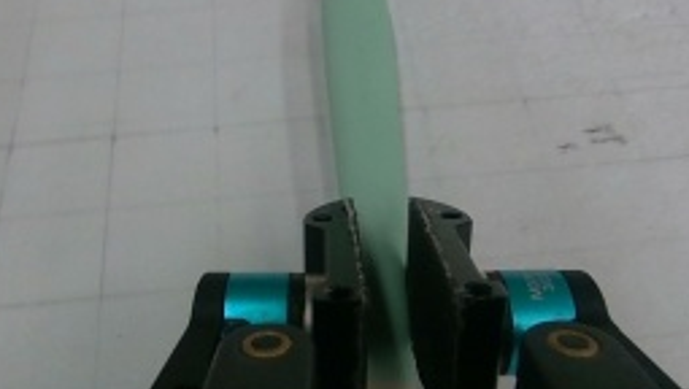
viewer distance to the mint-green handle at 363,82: 11.8 centimetres
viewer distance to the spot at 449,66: 14.7 centimetres
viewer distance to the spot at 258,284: 7.7 centimetres
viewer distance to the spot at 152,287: 11.5 centimetres
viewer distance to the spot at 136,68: 14.4 centimetres
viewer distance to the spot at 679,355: 11.2 centimetres
